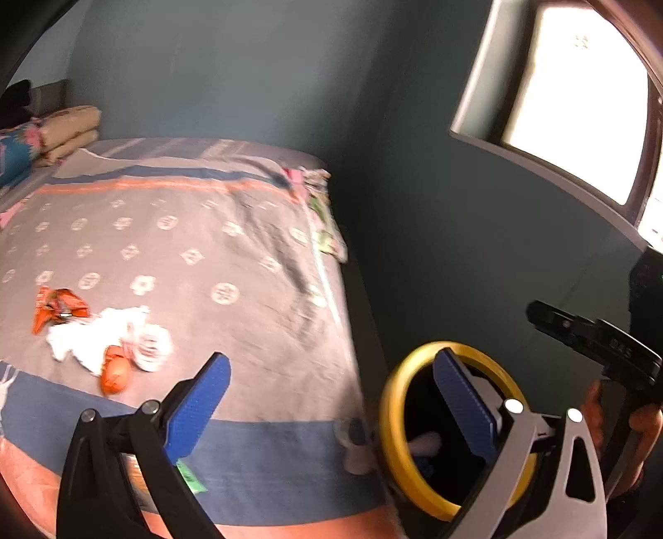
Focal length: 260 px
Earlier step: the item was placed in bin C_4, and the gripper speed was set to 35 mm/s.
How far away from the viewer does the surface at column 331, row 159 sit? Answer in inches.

~60.5 inches

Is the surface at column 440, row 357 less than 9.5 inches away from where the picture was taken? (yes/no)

yes

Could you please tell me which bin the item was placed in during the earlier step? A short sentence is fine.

The item was placed in bin C_4.

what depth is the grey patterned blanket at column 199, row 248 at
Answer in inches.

~18.4 inches

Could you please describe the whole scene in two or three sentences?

A bed with a grey, blue and orange patterned cover stands beside dark blue-green walls, with crumpled orange and white items lying on it and folded fabrics at the far left. To its right is a round bin-like container with a yellow rim, below a bright window. Gripper jaws with blue pads are in the foreground, and a hand holds a black device at the right edge.

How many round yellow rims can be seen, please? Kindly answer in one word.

One

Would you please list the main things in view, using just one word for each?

Bed, blanket, wrappers, container, window, wall, gripper, hand

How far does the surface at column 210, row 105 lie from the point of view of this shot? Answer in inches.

~47.0 inches

